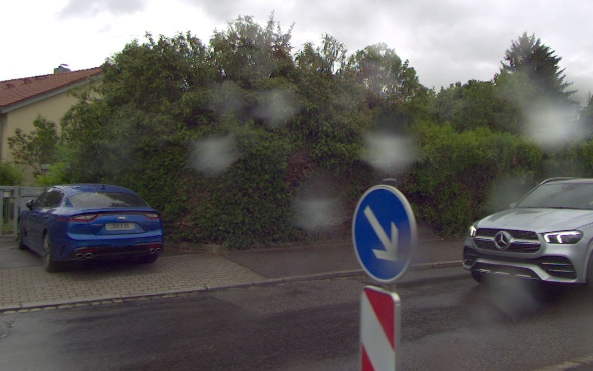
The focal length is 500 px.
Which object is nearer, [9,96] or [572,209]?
[572,209]

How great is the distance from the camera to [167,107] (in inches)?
433

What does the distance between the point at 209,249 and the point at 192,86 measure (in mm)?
3679

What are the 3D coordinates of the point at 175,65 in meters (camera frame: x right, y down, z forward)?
(-2.68, -2.57, 11.12)

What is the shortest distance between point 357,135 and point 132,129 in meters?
5.33

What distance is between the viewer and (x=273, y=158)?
10.9 metres

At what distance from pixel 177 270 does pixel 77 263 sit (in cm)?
166

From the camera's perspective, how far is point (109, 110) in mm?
12369

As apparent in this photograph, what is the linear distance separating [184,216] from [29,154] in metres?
18.2

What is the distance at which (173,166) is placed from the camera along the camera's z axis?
10.9 metres

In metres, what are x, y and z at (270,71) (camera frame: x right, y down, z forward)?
(-0.64, -2.70, 12.26)

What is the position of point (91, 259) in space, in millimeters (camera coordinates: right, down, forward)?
(-3329, 1158, 8191)

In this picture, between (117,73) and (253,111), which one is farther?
(117,73)

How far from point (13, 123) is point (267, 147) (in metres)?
19.0

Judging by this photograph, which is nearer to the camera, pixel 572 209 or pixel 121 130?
pixel 572 209

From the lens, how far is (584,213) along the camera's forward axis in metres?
7.10

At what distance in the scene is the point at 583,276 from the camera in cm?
692

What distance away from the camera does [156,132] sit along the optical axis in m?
10.8

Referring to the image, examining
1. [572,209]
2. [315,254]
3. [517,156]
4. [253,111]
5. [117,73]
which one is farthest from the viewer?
[517,156]

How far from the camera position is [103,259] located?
8.72m

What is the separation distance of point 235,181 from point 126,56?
3502 millimetres

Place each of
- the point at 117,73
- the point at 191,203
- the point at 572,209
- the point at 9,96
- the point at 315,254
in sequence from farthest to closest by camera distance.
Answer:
the point at 9,96 > the point at 117,73 > the point at 191,203 > the point at 315,254 > the point at 572,209

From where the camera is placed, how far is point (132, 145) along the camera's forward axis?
11.2 metres
